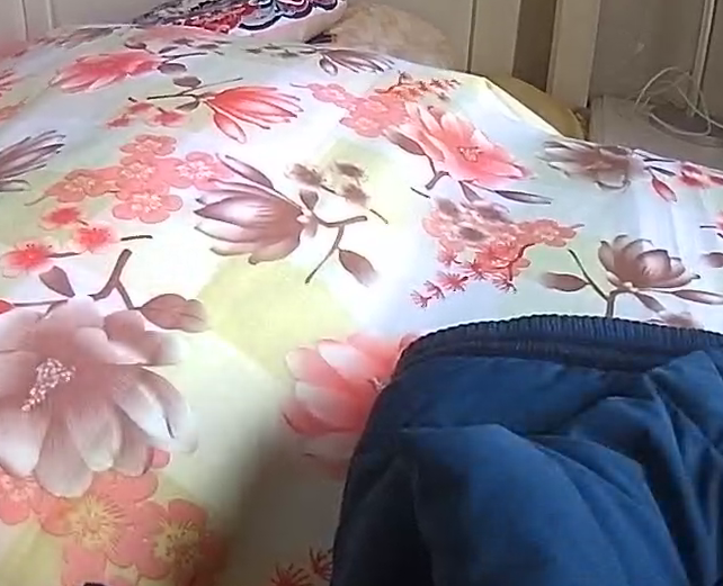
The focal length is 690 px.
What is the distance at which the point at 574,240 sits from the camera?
342 millimetres

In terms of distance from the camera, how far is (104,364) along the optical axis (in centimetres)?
20.4

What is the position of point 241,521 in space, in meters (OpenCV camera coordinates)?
(-0.036, 0.065, 0.191)

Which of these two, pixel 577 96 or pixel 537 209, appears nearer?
pixel 537 209

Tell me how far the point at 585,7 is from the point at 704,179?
680mm

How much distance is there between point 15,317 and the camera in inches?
8.29

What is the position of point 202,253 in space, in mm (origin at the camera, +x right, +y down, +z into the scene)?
(-59, -16, 255)

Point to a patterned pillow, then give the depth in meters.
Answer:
[249,5], 0.860 meters

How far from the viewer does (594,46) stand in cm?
103.3

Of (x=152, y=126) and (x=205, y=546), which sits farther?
(x=152, y=126)

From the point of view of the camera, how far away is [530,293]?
0.30m

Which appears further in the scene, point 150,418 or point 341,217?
point 341,217

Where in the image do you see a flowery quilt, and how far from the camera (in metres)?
(57, 286), 0.225 metres

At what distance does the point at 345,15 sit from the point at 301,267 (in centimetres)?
83.1

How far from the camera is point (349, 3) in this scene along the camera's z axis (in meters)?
1.06

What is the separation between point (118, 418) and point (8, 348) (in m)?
0.05

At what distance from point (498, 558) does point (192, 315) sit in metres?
0.17

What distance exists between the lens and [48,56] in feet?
1.45

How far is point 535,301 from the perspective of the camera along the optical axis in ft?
0.97
